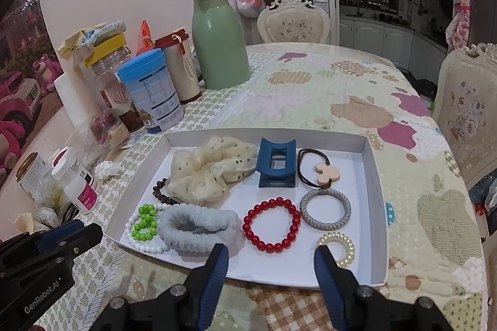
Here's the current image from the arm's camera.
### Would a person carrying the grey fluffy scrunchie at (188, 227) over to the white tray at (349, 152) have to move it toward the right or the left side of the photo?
right

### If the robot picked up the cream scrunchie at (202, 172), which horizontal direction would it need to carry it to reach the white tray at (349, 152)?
right

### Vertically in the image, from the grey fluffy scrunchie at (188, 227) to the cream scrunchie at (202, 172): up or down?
up

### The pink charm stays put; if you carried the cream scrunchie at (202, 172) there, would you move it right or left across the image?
right

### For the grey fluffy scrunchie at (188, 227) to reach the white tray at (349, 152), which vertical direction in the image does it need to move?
up

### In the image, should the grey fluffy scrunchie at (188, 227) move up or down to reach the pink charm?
up

